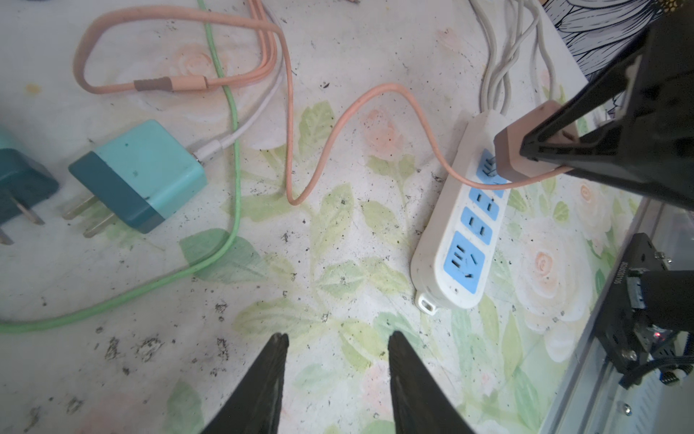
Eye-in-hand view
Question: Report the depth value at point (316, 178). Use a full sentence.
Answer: The photo places point (316, 178) at a depth of 17.5 cm.

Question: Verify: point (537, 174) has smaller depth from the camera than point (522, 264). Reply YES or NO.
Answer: YES

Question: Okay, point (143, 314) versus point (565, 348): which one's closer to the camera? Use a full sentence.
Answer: Measured from the camera, the closer of point (143, 314) and point (565, 348) is point (143, 314).

